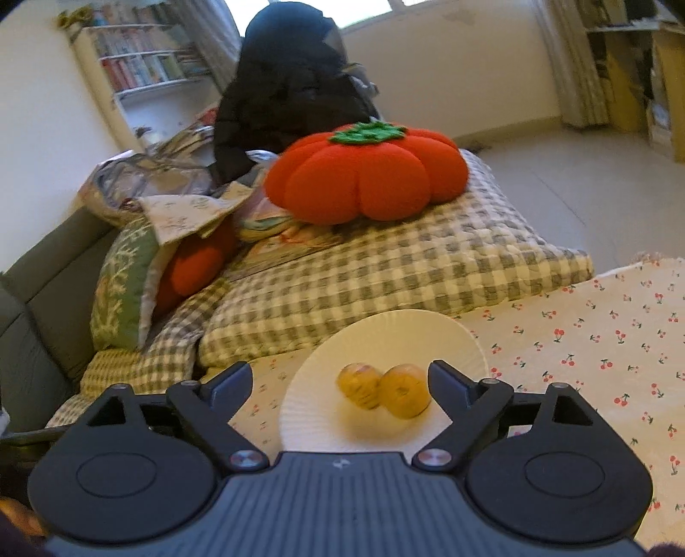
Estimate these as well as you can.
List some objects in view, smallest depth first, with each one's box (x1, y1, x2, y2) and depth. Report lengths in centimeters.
yellow round fruit: [378, 364, 432, 419], 27.5 cm
yellow round fruit: [336, 363, 382, 410], 30.3 cm
white plate: [280, 309, 487, 461], 32.0 cm
checkered seat cushion: [200, 152, 593, 367], 37.1 cm
green floral pillow: [90, 217, 177, 350], 53.6 cm
clear plastic bag: [79, 151, 214, 228], 83.6 cm
black jacket: [214, 2, 378, 183], 101.3 cm
book: [107, 60, 129, 91], 108.6 cm
book: [130, 57, 154, 85], 121.8 cm
book: [143, 56, 166, 84], 132.6 cm
book: [158, 55, 184, 80], 144.4 cm

